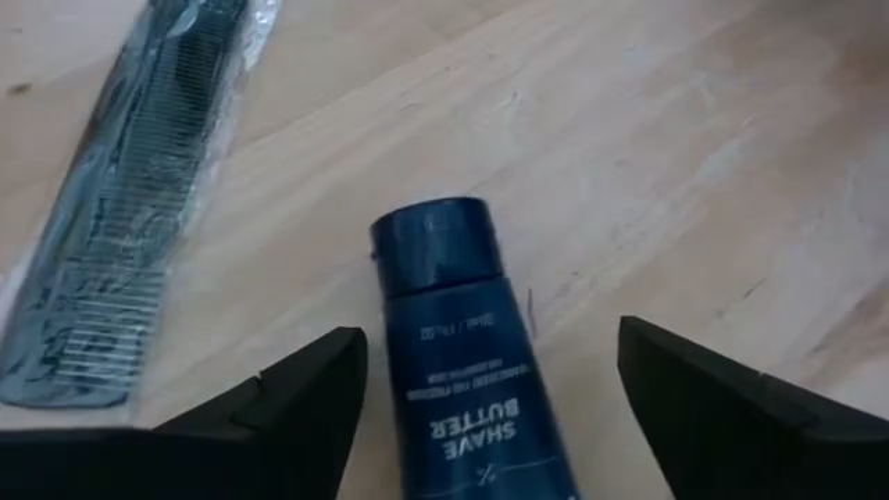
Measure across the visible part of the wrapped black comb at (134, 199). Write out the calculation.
Real size ~ 3.4 cm
Endpoints: (67, 174), (188, 220)
Size in the image = sqrt((188 - 67)**2 + (220 - 174)**2) = 129 px
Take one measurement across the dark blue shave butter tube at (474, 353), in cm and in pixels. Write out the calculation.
Real size ~ 3.1 cm
Endpoints: (389, 364), (531, 346)
Size in the image = sqrt((531 - 389)**2 + (364 - 346)**2) = 143 px
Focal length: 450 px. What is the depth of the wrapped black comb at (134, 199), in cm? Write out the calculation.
Distance = focal length * real size / size in the image = 450 * 3.4 / 129 = 11.9 cm
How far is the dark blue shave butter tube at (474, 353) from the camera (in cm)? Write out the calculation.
Distance = focal length * real size / size in the image = 450 * 3.1 / 143 = 9.8 cm
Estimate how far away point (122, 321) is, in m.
0.108
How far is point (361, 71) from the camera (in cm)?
13.7
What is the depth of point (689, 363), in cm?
7.9
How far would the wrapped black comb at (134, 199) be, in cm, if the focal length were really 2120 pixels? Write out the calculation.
Distance = focal length * real size / size in the image = 2120 * 3.4 / 129 = 55.9 cm
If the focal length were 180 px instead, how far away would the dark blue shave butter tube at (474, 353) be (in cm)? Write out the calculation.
Distance = focal length * real size / size in the image = 180 * 3.1 / 143 = 3.9 cm
